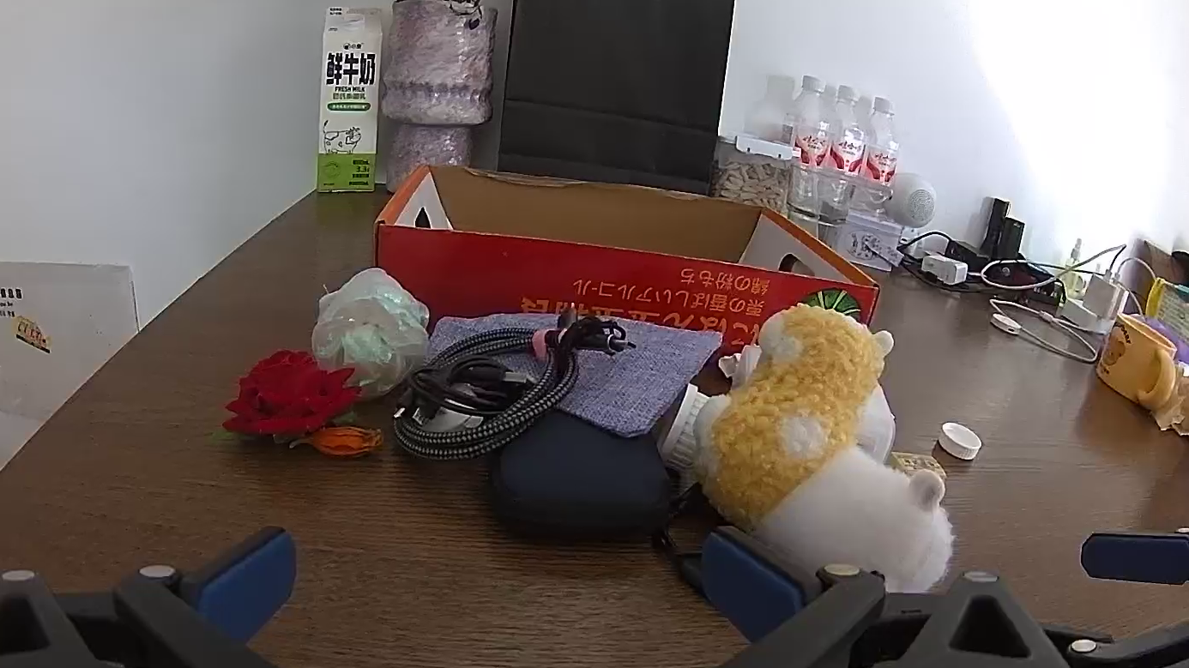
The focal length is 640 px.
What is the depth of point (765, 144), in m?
0.69
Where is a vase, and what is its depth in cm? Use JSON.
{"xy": [436, 77], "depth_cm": 66.9}
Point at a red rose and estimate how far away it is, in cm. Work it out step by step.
Location: (288, 394)
Edges: (238, 391), (357, 397)
Size in the image = sqrt((357 - 238)**2 + (397 - 391)**2) = 119 px
Actual size ~ 5.5 cm
Distance = focal length * actual size / size in the image = 640 * 5.5 / 119 = 29.6 cm
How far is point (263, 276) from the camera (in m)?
0.47
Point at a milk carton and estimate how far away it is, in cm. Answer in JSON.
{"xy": [345, 166], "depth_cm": 74.1}
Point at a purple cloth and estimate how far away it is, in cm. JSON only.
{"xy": [626, 391], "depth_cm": 28.1}
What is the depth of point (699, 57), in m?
0.65
